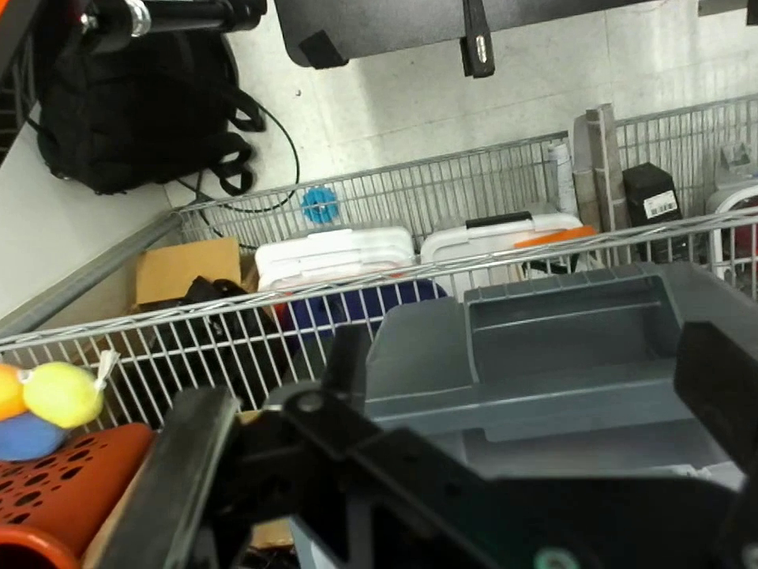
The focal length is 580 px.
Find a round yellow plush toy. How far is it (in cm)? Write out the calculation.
Location: (61, 393)
Edges: (27, 377), (100, 410)
Size in pixels = sqrt((100 - 27)^2 + (410 - 377)^2) = 80 px
Actual size: about 8.7 cm
Depth = focal length * actual size / size in pixels = 580 * 8.7 / 80 = 63.1 cm
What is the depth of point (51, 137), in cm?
94.2
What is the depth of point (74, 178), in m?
0.953
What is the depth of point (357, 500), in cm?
9.5
